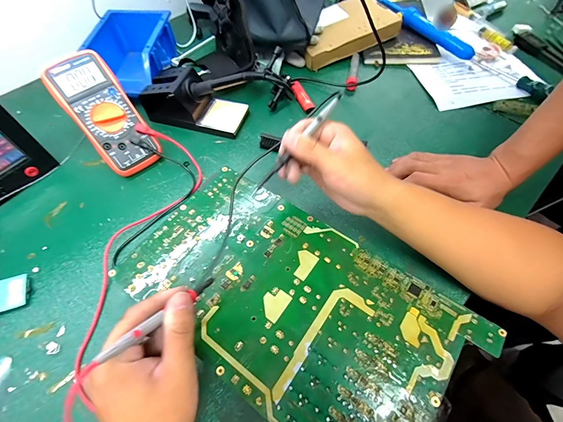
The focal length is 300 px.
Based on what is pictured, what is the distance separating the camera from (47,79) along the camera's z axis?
39.5cm

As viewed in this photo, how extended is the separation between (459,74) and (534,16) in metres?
0.289

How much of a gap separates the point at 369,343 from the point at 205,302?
17.1 centimetres

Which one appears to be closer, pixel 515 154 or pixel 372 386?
pixel 372 386

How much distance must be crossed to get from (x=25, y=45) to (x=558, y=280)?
151.4 centimetres

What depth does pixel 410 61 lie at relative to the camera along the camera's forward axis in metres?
0.573

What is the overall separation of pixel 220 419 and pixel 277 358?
0.278ft

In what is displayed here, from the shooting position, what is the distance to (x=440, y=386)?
0.883ft

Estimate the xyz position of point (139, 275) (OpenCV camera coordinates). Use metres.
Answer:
(-0.158, 0.072, 0.328)

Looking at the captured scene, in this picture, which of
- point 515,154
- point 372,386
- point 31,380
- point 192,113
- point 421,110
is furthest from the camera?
point 421,110

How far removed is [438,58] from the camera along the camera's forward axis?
0.568m

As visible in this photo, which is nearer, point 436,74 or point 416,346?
point 416,346

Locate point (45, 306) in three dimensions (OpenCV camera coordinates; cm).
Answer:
(-28.1, 11.4, 35.1)

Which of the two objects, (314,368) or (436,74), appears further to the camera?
(436,74)

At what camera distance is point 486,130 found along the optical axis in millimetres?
483

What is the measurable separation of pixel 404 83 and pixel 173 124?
42.7cm

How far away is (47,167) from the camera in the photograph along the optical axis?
1.469ft

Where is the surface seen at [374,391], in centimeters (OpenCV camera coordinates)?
(8.5, 16.5, 27.0)

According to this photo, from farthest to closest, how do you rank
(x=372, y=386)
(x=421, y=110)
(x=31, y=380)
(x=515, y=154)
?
(x=421, y=110)
(x=515, y=154)
(x=31, y=380)
(x=372, y=386)

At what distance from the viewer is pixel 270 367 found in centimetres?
28.0

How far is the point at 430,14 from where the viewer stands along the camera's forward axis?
674 millimetres

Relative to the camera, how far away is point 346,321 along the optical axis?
0.301m

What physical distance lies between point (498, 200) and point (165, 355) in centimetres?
41.6
